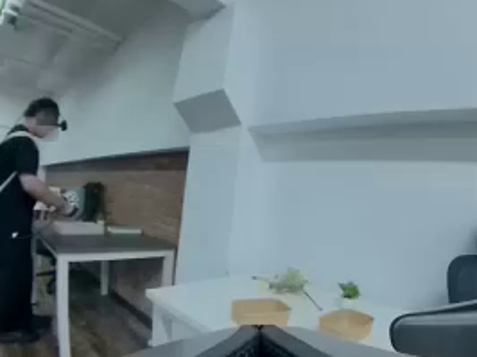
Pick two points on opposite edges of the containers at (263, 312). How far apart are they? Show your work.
Actual size ≈ 16.8 cm
Edges: (230, 311), (289, 313)
Size in pixels = √((289 − 230)² + (313 − 311)²) = 59 px
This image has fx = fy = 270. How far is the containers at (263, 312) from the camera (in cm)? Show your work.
Distance = focal length × actual size ÷ size in pixels = 270 × 16.8 ÷ 59 = 76.9 cm
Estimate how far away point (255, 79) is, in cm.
136.4
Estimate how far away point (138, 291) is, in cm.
213.7
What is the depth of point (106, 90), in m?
2.776
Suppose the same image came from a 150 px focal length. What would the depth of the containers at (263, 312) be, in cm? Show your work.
Distance = focal length × actual size ÷ size in pixels = 150 × 16.8 ÷ 59 = 42.7 cm
